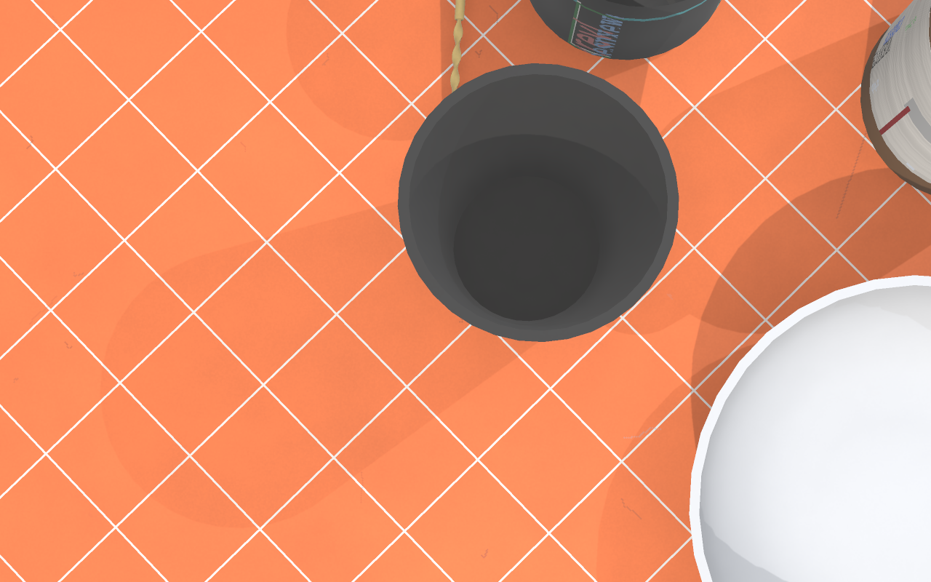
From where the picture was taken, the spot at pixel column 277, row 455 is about 0.631 m away.
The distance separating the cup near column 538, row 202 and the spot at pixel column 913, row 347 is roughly 0.127 m.
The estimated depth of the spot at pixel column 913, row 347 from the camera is 0.624 m.
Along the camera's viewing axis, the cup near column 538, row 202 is 0.635 m out.
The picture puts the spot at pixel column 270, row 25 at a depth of 0.645 m.
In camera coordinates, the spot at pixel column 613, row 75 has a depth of 0.643 m.
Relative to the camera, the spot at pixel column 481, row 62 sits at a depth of 0.644 m.
